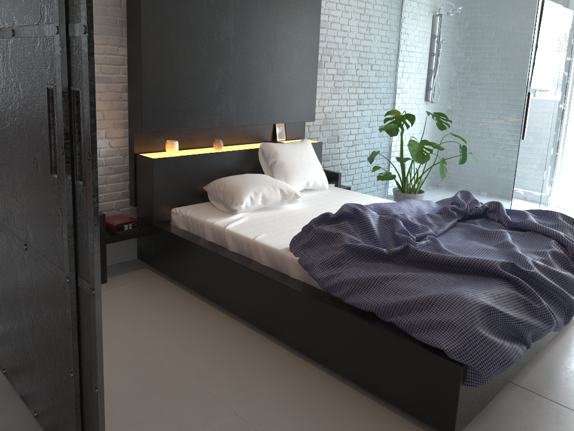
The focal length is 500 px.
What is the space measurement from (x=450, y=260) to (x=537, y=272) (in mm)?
369

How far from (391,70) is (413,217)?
9.42 ft

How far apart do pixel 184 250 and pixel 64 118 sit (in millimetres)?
1739

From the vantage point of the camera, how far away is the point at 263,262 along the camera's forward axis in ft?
8.91

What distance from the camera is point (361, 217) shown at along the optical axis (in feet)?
8.49

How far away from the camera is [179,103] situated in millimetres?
3351

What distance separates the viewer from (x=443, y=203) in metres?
3.31

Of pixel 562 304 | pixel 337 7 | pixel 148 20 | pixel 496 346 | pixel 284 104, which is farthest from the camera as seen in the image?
pixel 337 7

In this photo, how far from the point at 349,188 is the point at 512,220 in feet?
6.61

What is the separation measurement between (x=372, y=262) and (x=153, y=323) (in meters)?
1.22

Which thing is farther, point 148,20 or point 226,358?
point 148,20

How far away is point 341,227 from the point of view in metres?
2.57

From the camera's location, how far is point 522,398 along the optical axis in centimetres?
227

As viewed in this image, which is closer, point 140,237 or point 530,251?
point 530,251

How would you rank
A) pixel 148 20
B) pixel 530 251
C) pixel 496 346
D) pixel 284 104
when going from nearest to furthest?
pixel 496 346 < pixel 530 251 < pixel 148 20 < pixel 284 104

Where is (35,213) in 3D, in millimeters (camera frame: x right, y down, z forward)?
(-843, -7, 1688)

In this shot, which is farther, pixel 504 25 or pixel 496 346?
pixel 504 25

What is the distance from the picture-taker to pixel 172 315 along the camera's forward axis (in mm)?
2846

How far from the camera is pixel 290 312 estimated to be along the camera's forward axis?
249cm

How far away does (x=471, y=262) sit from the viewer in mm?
2198

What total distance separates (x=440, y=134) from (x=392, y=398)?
363cm

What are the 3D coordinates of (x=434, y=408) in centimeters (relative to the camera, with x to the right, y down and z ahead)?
(56, 73, 199)

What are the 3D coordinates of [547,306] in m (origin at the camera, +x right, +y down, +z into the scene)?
(1.10, 0.38, 2.15)
